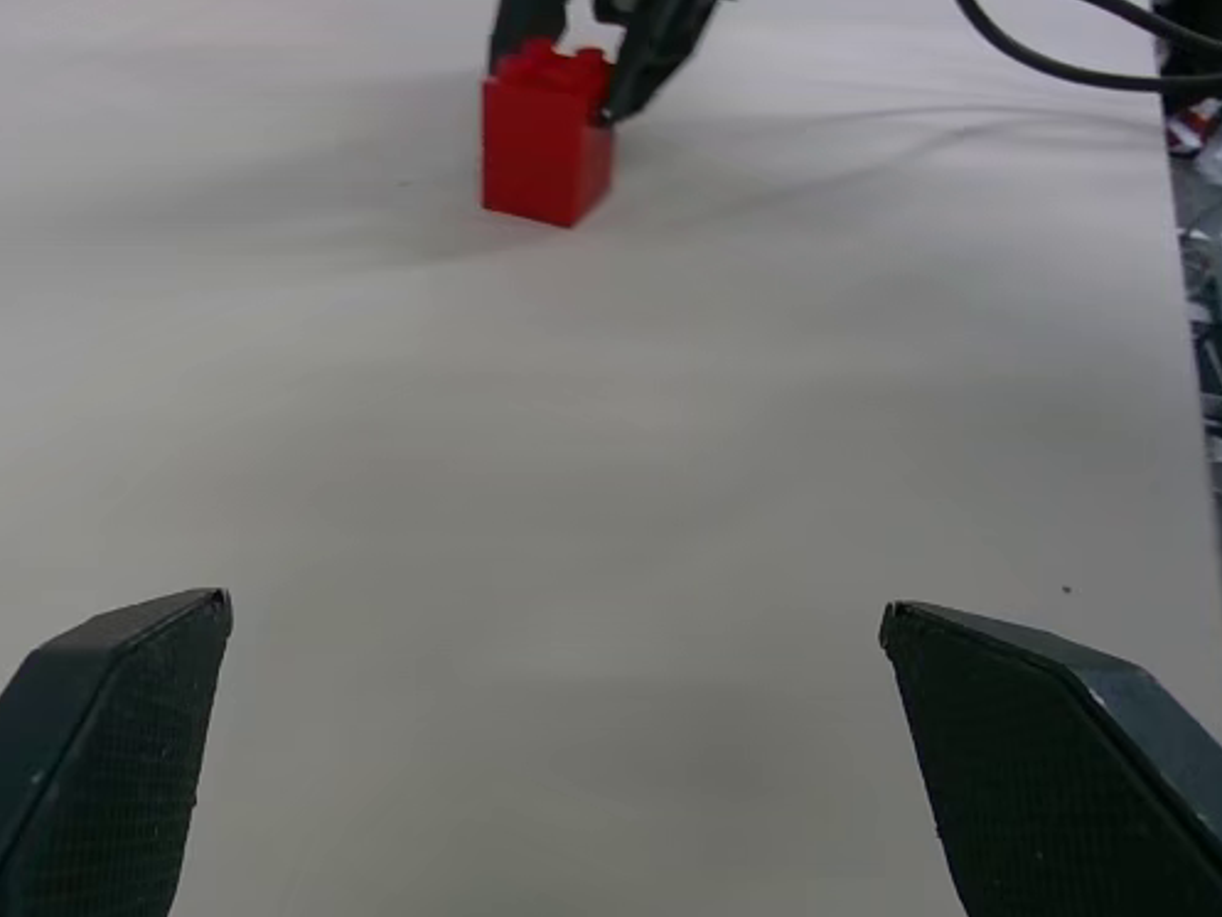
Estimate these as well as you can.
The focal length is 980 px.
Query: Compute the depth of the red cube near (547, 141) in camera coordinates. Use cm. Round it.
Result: 28 cm
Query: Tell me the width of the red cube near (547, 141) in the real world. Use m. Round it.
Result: 0.04 m
